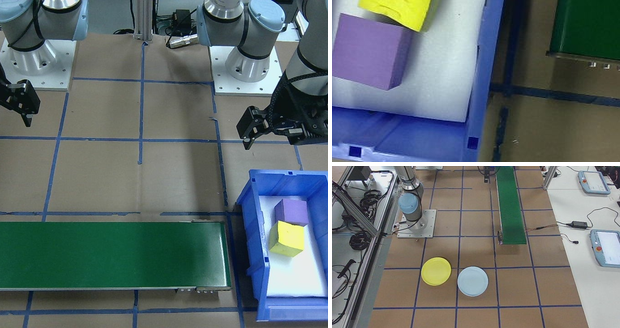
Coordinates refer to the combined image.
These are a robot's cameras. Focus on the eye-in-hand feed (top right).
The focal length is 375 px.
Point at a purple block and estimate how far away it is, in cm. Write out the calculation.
Location: (369, 51)
Edges: (333, 43), (406, 62)
Size in the image = √((406 - 333)² + (62 - 43)²) = 75 px
Physical size ≈ 7.3 cm
Distance from the camera = focal length · physical size / size in the image = 375 · 7.3 / 75 = 36.5 cm
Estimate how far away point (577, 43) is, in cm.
35.2
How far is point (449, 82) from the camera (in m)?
0.398
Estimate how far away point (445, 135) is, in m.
0.372
